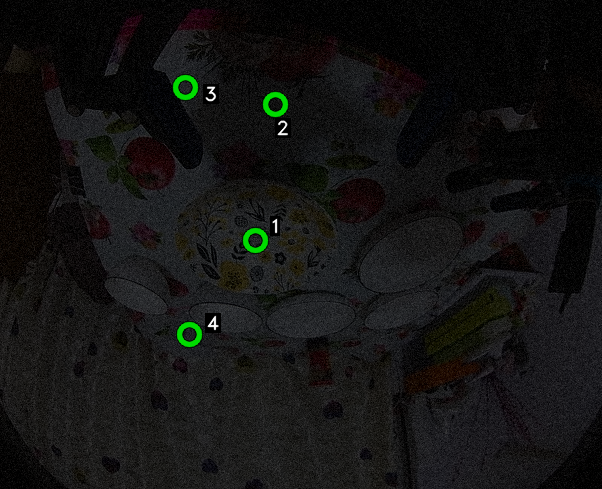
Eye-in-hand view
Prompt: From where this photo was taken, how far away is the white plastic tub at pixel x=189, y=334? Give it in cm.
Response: 38.7 centimeters.

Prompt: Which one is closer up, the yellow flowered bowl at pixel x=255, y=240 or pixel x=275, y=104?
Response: Pixel x=275, y=104.

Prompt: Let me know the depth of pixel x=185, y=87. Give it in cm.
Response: 15.7 centimeters.

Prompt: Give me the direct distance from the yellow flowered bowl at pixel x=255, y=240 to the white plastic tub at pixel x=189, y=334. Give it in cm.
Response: 26.8 centimeters.

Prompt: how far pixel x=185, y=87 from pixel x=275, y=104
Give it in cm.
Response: 8.6 centimeters.

